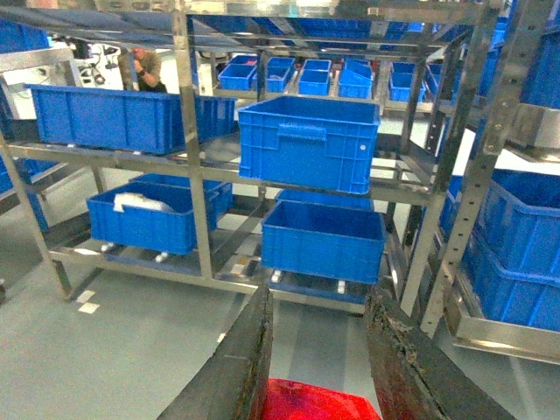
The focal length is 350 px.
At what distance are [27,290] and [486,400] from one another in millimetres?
1871

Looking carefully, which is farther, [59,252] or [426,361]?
[59,252]

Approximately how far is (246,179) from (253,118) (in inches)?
7.80

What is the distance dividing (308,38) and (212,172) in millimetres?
499

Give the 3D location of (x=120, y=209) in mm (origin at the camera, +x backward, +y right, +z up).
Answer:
(-1291, -600, 36)

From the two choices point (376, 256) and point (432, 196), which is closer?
point (432, 196)

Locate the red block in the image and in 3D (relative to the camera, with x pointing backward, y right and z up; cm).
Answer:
(306, 402), at (-8.7, 0.6, -4.5)

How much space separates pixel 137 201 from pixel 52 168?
68.8 centimetres

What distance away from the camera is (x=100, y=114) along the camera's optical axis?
3.428ft

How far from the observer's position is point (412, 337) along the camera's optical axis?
0.250 ft

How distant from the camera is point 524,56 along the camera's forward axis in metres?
0.727

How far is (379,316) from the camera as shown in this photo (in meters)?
0.084

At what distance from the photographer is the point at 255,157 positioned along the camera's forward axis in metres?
0.825

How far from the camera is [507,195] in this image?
886 millimetres

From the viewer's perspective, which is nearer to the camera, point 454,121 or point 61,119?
point 454,121

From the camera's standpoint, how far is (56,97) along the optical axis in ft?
3.475

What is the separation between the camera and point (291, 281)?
1295 millimetres

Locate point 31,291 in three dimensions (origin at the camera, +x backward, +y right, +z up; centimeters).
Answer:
(-150.9, -107.9, -31.1)
